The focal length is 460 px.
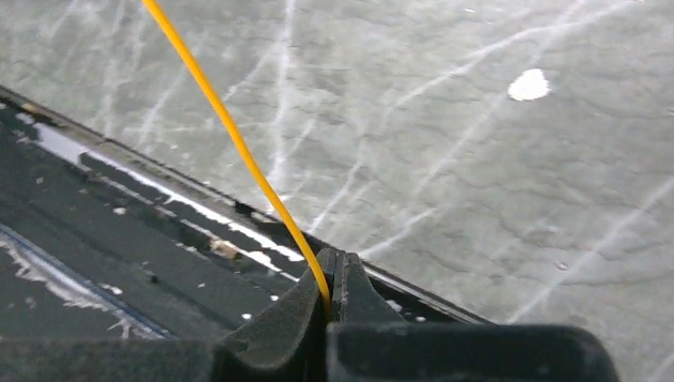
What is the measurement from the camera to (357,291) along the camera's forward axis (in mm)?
105

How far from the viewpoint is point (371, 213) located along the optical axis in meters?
0.161

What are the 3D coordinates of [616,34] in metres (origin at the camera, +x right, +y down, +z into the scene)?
(0.079, -0.044, 0.127)

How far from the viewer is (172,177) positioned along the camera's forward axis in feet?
0.650

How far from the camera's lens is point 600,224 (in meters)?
0.131

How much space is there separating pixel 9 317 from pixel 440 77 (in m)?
0.244

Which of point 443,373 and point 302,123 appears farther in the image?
point 302,123

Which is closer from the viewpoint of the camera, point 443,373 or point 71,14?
point 443,373

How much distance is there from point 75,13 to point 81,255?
0.362 ft

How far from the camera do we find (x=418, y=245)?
0.507ft

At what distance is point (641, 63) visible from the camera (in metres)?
0.125

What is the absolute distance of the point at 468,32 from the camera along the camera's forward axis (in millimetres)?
144

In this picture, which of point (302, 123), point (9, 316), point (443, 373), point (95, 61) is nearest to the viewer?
point (443, 373)

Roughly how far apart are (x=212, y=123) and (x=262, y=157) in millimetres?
27

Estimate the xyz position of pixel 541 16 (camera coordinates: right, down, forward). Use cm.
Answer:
(6.0, -5.1, 13.5)

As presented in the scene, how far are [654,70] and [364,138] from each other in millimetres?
87

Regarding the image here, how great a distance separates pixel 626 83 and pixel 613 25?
1.7 cm

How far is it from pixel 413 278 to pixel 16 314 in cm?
20.9

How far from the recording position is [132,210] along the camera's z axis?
8.18 inches

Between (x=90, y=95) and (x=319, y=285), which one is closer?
(x=319, y=285)

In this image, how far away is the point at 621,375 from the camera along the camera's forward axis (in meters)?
0.130

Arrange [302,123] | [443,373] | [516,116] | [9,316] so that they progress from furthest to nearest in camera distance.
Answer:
[9,316], [302,123], [516,116], [443,373]

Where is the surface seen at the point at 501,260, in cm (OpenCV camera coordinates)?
(5.2, 2.2, 14.3)
